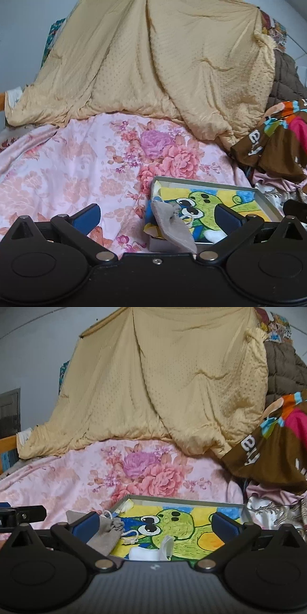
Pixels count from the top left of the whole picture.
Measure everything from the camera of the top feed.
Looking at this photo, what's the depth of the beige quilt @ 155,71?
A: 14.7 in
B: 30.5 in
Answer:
B
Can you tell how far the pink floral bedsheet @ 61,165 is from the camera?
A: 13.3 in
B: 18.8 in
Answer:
A
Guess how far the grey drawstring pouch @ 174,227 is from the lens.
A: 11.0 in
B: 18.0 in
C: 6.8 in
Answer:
A
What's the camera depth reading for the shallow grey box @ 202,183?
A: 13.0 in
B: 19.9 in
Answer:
B
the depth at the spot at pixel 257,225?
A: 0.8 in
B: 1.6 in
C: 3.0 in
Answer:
C
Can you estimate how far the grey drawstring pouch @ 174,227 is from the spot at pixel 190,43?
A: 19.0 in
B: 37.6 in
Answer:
B
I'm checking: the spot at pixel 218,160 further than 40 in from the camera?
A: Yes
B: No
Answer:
B
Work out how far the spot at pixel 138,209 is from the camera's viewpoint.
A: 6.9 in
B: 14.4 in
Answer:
B
